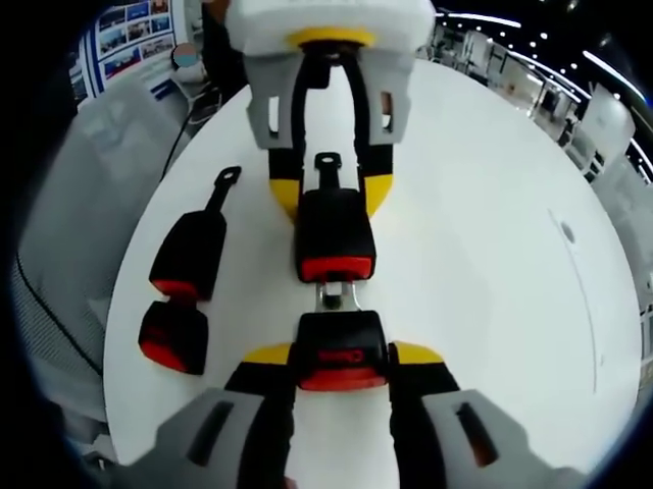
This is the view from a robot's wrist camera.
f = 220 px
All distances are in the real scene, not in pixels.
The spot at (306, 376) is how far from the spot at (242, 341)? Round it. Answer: 6 centimetres
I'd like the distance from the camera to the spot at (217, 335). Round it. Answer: 13 centimetres
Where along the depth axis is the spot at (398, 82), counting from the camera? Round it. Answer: 9 centimetres
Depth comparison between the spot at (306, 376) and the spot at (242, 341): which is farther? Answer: The spot at (242, 341)
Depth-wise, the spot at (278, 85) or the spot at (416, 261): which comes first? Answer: The spot at (278, 85)
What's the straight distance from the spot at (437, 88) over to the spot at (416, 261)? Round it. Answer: 65 centimetres
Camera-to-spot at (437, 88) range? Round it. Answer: 47 centimetres
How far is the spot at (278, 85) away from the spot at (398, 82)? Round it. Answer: 7 centimetres
